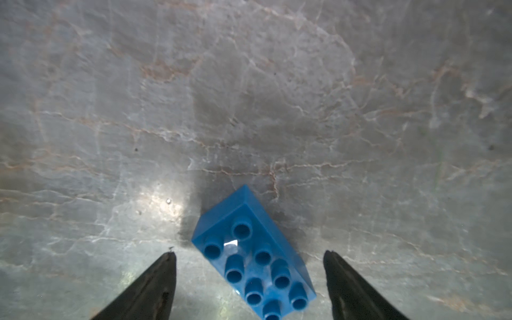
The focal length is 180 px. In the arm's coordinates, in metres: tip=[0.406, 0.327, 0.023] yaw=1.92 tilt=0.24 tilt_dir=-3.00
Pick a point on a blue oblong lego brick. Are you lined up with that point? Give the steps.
Blue oblong lego brick: pixel (253, 260)
Spot straight below the gripper: (251, 262)
Offset right in the picture ≈ 0.000 m
Offset up in the picture ≈ 0.009 m
Picture right, in the arm's axes = (cos(yaw), sin(yaw)) = (cos(1.92), sin(1.92)) = (-0.342, 0.940)
Picture up, in the arm's axes = (-sin(yaw), cos(yaw)) = (-0.940, -0.342)
Move = offset right × picture right + offset up × picture up = 0.000 × (-0.342, 0.940) + 0.009 × (-0.940, -0.342) = (-0.008, -0.003) m
New position = tip + move = (0.406, 0.327) + (-0.008, -0.003) = (0.398, 0.324) m
Distance to move = √((-0.008)² + (-0.003)²) = 0.009 m
Lined up (within 0.02 m)? 0.009 < 0.02, so yes
